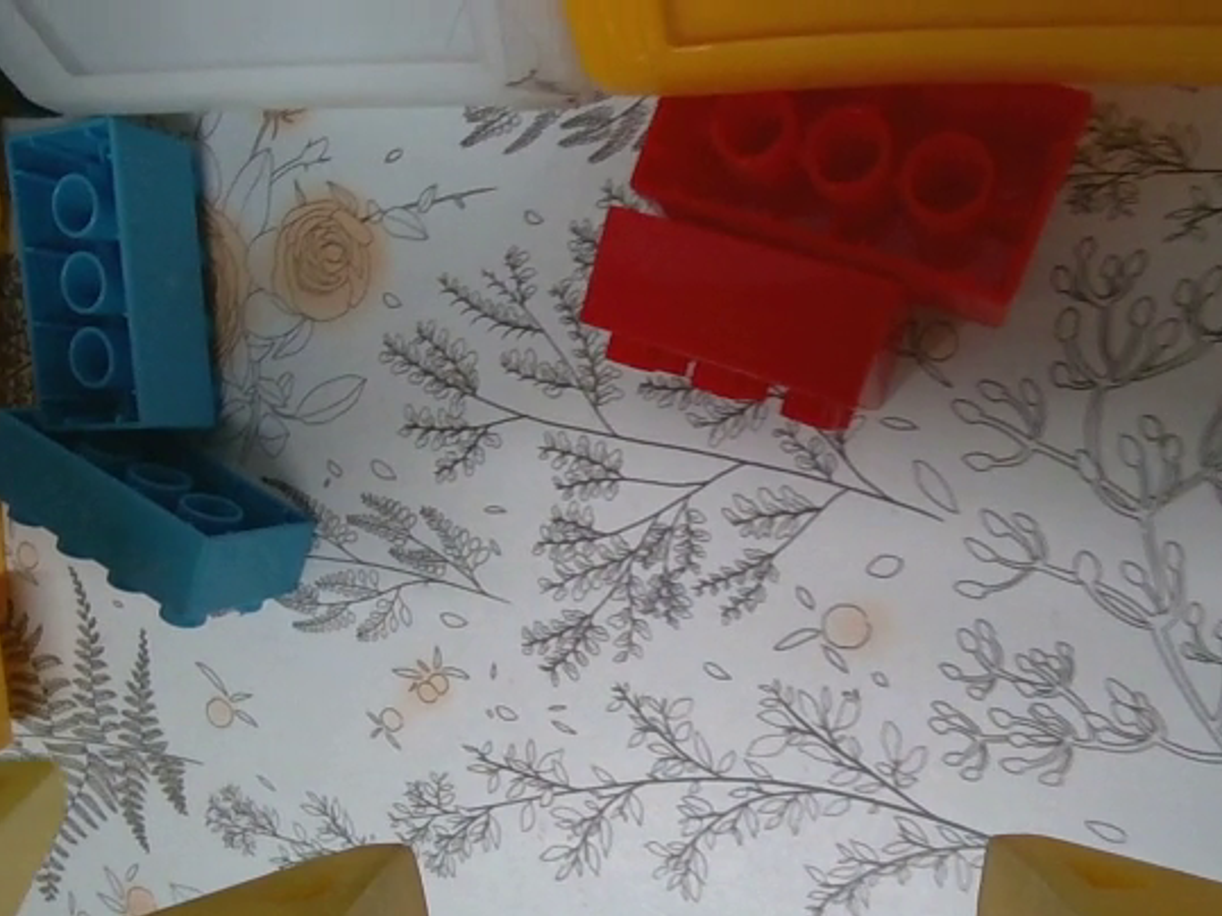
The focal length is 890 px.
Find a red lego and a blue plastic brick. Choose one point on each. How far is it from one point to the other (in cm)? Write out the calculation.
Red lego: at (923, 187), depth: about 13.4 cm
Blue plastic brick: at (103, 191), depth: about 18.6 cm
Gap across the image: about 16.2 cm
Depth gap = 18.6 - 13.4 = 5.2 cm
Straight-line distance = sqrt(gap across the image^2 + depth gap^2) = sqrt(16.2^2 + 5.2^2) = 17.0 cm
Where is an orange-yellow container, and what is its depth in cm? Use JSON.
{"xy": [642, 46], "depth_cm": 12.9}
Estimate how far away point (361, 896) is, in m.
0.078
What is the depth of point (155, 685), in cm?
22.8
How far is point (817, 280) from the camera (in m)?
0.132
